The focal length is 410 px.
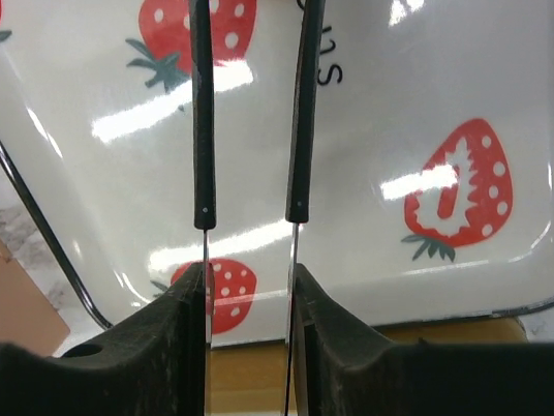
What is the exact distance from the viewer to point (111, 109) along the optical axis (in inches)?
7.46

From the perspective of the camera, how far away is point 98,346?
72 millimetres

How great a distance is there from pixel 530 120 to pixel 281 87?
0.102 m

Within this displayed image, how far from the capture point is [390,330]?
0.666 feet

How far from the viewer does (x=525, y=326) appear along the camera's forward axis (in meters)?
0.213

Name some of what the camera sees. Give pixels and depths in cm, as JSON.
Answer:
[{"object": "strawberry plate", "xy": [432, 69], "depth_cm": 16.3}]

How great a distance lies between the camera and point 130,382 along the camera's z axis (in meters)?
0.052

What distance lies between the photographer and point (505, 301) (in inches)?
7.41

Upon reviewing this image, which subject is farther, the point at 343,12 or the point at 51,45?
the point at 51,45

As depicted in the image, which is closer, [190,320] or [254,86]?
[190,320]

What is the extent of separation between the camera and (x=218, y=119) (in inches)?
7.27

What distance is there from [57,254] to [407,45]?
0.652 ft

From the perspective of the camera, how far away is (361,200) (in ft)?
0.627

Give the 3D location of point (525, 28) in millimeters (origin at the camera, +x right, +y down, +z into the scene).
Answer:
(92, -66, 152)

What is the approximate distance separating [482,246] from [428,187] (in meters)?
0.040

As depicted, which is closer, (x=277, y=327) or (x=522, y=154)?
(x=522, y=154)

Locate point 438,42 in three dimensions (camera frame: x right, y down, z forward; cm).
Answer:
(6.2, -6.4, 15.8)

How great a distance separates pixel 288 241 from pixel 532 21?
0.135 meters
